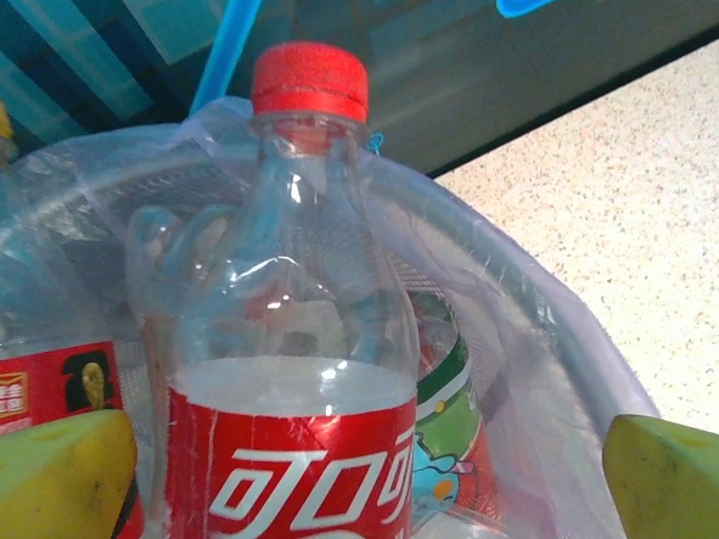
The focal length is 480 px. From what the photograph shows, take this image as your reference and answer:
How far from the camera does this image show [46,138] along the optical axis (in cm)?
27.3

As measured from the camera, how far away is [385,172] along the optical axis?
5.42 inches

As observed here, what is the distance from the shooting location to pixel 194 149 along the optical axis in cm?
16.4

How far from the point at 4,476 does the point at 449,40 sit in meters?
0.358

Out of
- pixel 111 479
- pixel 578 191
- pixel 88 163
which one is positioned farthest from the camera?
pixel 578 191

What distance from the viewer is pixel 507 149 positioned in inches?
18.54

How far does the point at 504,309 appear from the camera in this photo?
0.130m

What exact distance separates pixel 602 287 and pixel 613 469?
350 mm

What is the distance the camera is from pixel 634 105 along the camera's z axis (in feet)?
1.522

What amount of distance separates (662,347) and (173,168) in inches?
15.12

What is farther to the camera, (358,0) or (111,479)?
(358,0)

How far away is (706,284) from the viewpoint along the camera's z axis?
1.270 feet

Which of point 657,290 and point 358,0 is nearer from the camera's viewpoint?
point 358,0

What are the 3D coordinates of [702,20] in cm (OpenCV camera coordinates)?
(33.0, -24.0, 44.9)

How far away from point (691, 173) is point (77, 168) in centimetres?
48.2

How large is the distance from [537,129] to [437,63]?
16.8cm

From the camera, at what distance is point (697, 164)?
1.404 ft

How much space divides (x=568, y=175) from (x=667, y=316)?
15.2 cm

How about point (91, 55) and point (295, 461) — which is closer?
point (295, 461)

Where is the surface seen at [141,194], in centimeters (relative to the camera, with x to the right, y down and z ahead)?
(-8.1, -2.8, 17.5)

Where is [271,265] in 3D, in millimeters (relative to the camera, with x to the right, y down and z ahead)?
(-20, -1, 110)

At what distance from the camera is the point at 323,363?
100 mm

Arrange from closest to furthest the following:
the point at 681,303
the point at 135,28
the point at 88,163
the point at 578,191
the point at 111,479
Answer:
the point at 111,479, the point at 88,163, the point at 135,28, the point at 681,303, the point at 578,191
